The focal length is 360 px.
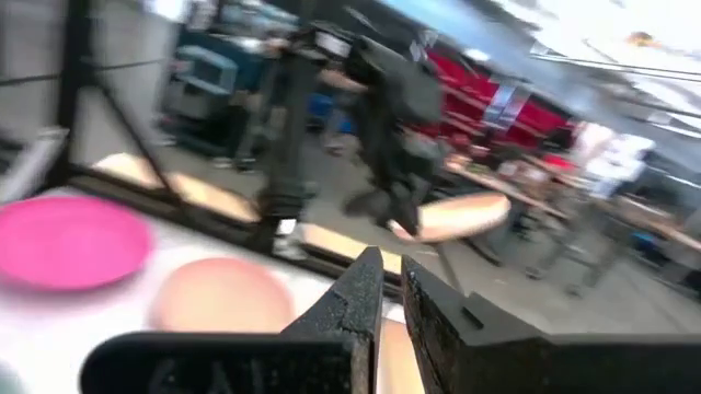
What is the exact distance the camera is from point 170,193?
1.990 ft

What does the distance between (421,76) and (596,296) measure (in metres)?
4.027

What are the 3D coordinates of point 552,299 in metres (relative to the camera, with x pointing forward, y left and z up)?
(3.029, -1.727, -0.862)

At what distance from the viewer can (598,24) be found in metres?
3.839

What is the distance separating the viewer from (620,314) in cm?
331.6

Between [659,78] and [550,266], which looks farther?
[659,78]

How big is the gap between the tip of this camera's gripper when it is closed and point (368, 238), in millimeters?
2548

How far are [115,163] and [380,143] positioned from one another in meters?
0.560

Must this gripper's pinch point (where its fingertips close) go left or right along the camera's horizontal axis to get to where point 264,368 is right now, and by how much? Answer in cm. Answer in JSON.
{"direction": "left", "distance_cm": 2.0}

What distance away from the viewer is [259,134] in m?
2.717

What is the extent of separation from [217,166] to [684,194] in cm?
512.8

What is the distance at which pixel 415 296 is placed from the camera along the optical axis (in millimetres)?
87

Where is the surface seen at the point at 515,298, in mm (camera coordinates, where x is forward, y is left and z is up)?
(2799, -1297, -786)

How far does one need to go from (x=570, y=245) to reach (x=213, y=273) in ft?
11.678

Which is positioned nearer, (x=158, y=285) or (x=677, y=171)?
(x=158, y=285)

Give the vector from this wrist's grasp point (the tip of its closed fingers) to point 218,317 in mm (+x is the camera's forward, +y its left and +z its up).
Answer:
(388, 197, -149)

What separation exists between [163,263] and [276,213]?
0.644 feet

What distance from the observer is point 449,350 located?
6.5cm

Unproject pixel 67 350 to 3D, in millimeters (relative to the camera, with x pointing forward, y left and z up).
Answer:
(380, 307, -164)

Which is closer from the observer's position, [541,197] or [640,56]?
[541,197]

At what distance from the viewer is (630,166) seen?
2.831 meters

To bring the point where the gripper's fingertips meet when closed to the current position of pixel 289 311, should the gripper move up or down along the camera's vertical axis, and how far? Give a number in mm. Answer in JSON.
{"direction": "down", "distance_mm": 155}

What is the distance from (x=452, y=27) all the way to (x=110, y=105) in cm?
446.7

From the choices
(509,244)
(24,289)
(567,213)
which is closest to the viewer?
(24,289)

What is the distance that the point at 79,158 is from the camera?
0.586 m

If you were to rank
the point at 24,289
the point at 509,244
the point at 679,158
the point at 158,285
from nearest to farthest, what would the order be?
1. the point at 24,289
2. the point at 158,285
3. the point at 509,244
4. the point at 679,158

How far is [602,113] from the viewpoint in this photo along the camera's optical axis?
4.380 metres
